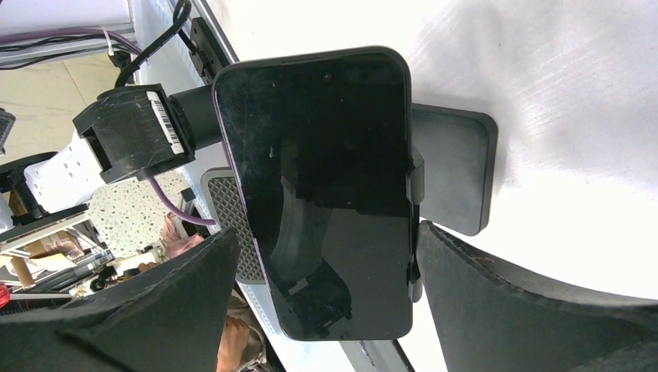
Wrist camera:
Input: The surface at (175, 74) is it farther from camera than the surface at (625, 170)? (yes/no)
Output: Yes
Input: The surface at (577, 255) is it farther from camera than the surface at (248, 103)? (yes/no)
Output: Yes
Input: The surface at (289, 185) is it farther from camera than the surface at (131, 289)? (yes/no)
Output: Yes
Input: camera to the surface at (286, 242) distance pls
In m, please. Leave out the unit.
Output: 0.150
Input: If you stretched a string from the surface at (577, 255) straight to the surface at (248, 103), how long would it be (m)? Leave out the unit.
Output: 0.158
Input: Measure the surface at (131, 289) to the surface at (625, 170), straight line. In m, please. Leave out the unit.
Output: 0.168
